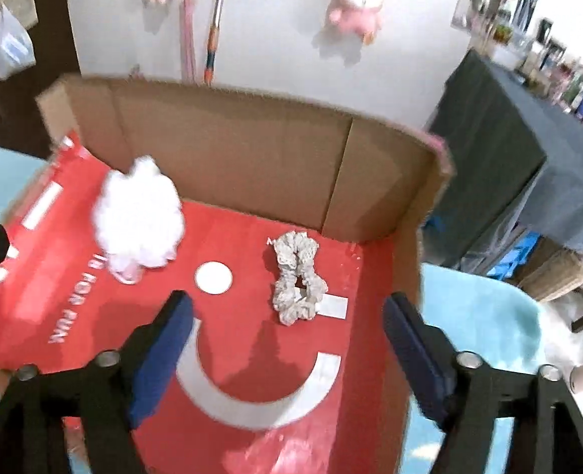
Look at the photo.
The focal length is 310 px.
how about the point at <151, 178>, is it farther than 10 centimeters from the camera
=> Yes.
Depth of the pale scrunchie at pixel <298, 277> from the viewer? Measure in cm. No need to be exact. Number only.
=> 27
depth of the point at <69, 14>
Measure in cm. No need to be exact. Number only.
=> 95
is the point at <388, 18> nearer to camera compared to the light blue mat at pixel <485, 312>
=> No.
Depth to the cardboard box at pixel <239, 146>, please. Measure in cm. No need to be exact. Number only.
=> 24
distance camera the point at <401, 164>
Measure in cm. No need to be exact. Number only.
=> 22
